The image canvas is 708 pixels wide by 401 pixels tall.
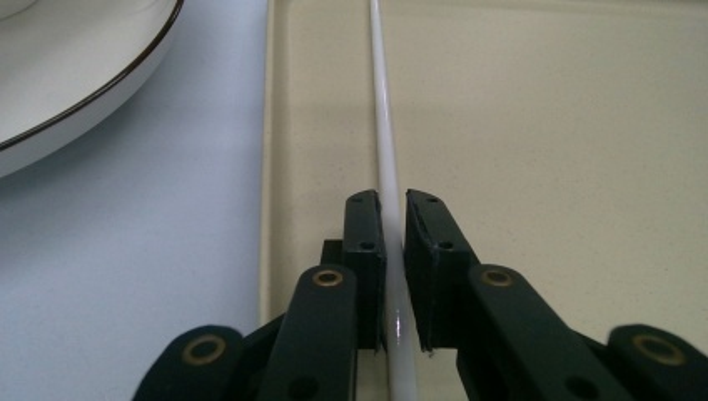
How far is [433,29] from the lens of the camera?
17.5cm

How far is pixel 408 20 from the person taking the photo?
6.93 inches

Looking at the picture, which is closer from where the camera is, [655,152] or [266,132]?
[266,132]

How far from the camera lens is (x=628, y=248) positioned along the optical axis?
0.127m

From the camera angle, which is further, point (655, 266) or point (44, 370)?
point (655, 266)

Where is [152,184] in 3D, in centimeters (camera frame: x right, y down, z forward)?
(-6.6, -0.5, 11.8)

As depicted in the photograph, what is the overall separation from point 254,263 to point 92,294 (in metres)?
0.044

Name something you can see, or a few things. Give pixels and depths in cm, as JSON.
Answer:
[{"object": "chopstick", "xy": [381, 117], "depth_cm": 14.1}, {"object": "tray", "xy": [541, 126], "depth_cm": 15.2}]

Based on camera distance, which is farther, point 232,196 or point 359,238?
point 232,196

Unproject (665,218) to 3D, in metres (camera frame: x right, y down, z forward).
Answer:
(0.118, 0.007, 0.136)

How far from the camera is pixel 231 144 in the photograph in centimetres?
13.0

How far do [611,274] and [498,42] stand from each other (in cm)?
11.8

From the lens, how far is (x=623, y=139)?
15.4 centimetres

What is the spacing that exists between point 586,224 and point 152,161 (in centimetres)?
15.4

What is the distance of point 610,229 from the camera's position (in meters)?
0.130

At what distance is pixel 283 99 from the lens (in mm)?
137

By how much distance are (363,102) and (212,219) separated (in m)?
0.072

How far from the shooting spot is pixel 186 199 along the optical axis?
117 millimetres
